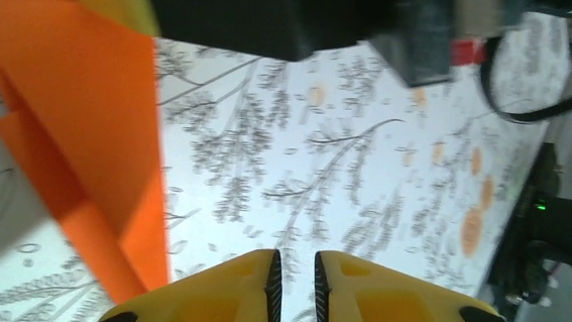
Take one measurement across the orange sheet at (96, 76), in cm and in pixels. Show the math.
Physical span ≈ 4.1 cm
Endpoints: (7, 104), (153, 60)
Apparent span = sqrt((153 - 7)^2 + (104 - 60)^2) = 152 px
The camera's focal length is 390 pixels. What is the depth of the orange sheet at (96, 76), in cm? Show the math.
Distance from the camera = focal length * physical span / apparent span = 390 * 4.1 / 152 = 10.5 cm
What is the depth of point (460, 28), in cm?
6.8
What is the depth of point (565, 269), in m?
0.53
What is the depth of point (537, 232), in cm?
37.0
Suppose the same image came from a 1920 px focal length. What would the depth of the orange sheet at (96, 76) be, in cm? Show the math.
Distance from the camera = focal length * physical span / apparent span = 1920 * 4.1 / 152 = 51.8 cm
